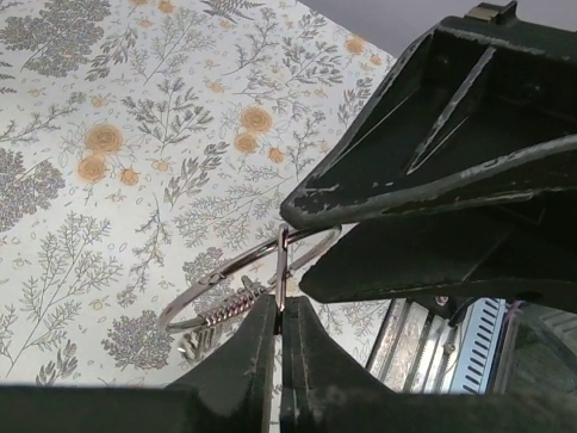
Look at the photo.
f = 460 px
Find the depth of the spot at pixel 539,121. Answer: approx. 13.6 cm
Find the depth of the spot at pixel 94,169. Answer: approx. 49.6 cm
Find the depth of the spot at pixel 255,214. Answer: approx. 52.3 cm
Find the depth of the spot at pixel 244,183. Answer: approx. 53.8 cm
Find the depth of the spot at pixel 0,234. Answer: approx. 43.7 cm
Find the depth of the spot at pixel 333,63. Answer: approx. 67.5 cm
